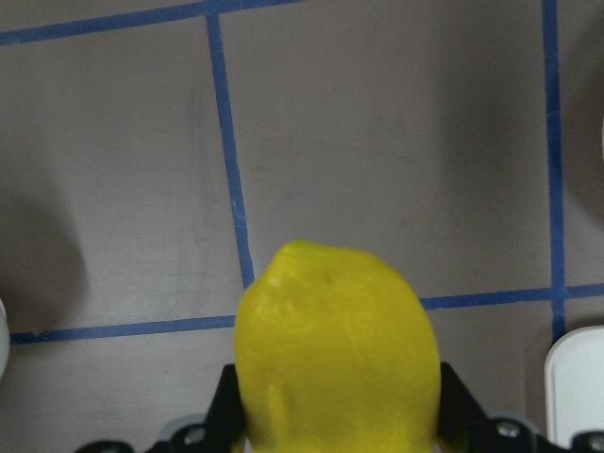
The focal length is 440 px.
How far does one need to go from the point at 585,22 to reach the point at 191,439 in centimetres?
35.5

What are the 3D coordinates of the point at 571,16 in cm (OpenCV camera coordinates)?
(18.6, -14.6, 30.3)

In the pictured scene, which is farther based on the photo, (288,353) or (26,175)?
(26,175)

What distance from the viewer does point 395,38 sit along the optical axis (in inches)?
12.28

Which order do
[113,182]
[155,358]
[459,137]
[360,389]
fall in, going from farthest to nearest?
1. [155,358]
2. [113,182]
3. [459,137]
4. [360,389]

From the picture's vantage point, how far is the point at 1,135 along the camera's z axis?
1.122ft

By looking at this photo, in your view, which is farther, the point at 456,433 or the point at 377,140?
the point at 377,140

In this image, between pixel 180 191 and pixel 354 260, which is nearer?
pixel 354 260

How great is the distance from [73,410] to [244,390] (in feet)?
1.073

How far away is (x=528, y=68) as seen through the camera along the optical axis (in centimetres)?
31.0

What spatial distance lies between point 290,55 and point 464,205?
17.0 cm

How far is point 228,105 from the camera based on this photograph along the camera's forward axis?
1.074 feet

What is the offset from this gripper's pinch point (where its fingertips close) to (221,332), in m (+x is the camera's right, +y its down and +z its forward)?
(-0.079, 0.029, 0.200)

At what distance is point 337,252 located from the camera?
13.6 cm

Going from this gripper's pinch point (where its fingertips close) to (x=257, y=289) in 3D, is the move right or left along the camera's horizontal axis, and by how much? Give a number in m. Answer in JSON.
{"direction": "left", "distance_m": 0.026}

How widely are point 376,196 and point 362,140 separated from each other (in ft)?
0.143

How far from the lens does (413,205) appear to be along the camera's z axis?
1.090 ft

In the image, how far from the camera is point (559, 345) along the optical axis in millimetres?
338

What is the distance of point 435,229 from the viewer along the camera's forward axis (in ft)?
1.097

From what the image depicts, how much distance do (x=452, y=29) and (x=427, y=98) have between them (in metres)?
0.049

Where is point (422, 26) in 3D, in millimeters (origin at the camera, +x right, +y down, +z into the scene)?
(84, -141, 310)

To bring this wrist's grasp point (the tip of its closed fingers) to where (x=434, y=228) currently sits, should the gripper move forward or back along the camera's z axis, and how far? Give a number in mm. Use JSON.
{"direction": "forward", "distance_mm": 174}

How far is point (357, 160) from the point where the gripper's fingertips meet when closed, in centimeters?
20.2

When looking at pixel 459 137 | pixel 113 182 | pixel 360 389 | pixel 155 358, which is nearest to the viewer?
pixel 360 389

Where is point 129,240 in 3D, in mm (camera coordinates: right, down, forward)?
(-139, 11, 350)

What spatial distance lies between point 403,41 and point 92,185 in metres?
0.259

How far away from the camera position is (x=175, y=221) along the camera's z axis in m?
0.346
